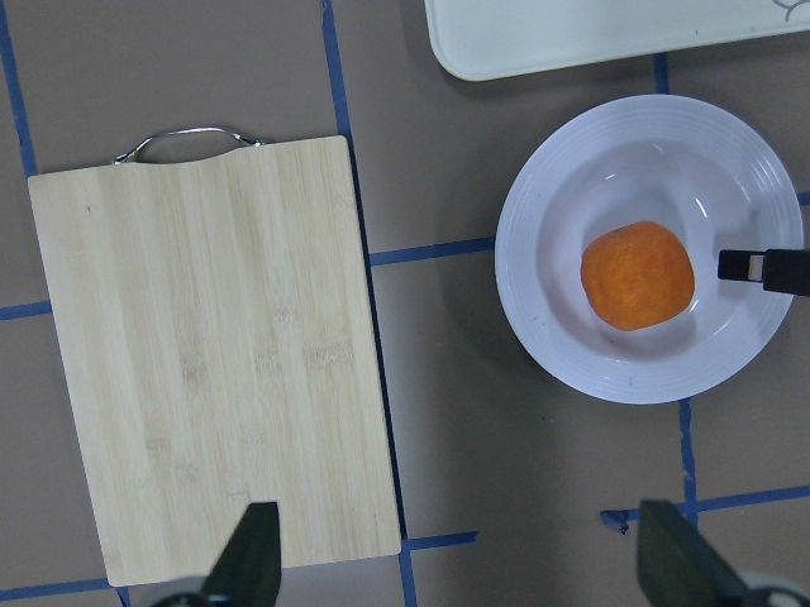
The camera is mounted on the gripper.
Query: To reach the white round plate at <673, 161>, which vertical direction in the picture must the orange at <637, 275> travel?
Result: Up.
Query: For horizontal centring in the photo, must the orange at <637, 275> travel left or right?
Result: Left.
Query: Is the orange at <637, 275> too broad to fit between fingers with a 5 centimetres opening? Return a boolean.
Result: True
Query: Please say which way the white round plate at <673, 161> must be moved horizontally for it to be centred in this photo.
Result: Left.
